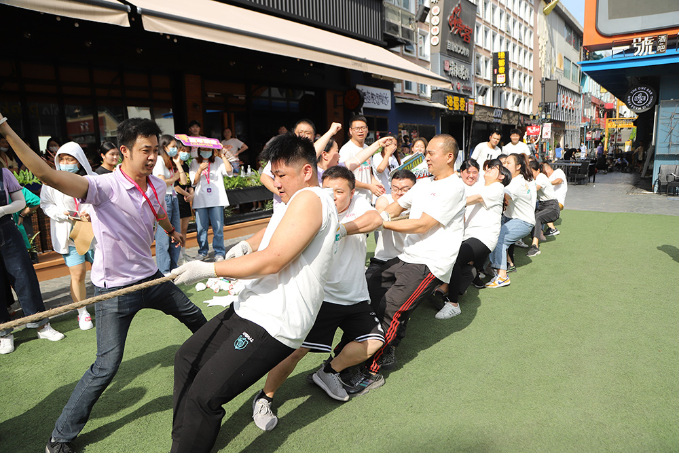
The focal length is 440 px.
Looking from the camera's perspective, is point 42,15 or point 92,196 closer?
point 92,196

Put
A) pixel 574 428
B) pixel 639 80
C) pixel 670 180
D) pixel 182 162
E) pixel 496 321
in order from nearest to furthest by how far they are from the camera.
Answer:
pixel 574 428
pixel 496 321
pixel 182 162
pixel 670 180
pixel 639 80

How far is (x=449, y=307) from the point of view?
4473 millimetres

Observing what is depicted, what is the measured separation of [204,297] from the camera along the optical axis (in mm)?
5184

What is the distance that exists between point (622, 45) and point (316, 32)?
11.0 m

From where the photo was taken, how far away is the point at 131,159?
273cm

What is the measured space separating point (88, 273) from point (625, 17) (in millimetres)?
17353

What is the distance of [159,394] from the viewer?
3.15 metres

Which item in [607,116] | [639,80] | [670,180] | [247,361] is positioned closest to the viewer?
[247,361]

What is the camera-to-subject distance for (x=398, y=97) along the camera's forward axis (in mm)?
17781

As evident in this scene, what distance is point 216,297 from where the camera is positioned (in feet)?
16.8

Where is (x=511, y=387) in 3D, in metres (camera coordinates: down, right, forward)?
(1.14, 1.22, 3.09)

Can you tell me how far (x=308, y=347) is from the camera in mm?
2773

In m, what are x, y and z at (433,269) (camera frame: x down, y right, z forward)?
(0.35, 0.77, 3.56)

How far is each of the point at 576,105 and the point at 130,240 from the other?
190 feet

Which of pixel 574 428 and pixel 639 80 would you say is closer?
pixel 574 428

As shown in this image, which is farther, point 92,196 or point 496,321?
point 496,321

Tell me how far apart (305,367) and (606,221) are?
8496 millimetres

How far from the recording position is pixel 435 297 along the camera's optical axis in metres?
4.93

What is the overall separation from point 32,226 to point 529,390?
6.18m

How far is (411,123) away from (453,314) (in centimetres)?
1577

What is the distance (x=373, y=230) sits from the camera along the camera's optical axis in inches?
116

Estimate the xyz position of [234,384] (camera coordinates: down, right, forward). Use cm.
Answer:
(76, -50, 210)
